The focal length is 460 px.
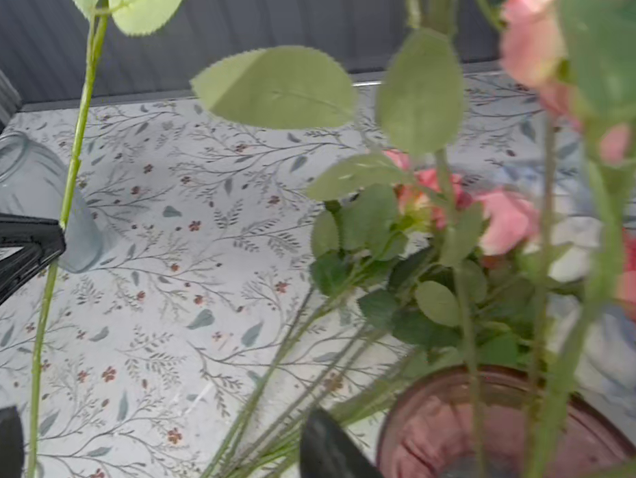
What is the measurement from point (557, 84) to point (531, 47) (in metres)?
0.014

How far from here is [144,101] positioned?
75.8 cm

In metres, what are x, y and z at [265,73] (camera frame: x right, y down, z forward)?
(-0.021, -0.063, 0.186)

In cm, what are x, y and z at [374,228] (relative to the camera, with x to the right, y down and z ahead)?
(5.1, -1.3, 52.9)

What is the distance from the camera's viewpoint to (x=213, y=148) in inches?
26.09

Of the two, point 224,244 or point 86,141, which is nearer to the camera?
point 224,244

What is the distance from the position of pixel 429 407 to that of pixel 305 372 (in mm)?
247

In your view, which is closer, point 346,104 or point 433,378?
point 346,104

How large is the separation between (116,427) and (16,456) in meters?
0.457

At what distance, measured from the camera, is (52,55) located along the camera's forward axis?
0.746 m

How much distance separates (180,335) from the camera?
1.704 ft

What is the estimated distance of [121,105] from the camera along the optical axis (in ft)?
2.483

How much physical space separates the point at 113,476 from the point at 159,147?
42.7 cm

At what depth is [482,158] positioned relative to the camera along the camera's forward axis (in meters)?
0.592

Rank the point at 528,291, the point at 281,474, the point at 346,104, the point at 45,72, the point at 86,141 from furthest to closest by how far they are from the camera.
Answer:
the point at 45,72 → the point at 86,141 → the point at 528,291 → the point at 281,474 → the point at 346,104

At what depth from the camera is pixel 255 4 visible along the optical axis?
2.097 feet

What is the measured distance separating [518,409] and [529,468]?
22mm

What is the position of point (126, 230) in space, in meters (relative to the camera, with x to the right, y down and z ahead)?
(-0.263, -0.007, 0.607)

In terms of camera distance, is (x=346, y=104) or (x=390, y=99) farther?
(x=346, y=104)

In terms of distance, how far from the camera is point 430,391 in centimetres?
25.5

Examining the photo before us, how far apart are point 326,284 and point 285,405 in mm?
116

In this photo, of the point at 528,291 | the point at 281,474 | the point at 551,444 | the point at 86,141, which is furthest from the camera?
the point at 86,141

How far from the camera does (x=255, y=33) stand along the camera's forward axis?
26.79 inches
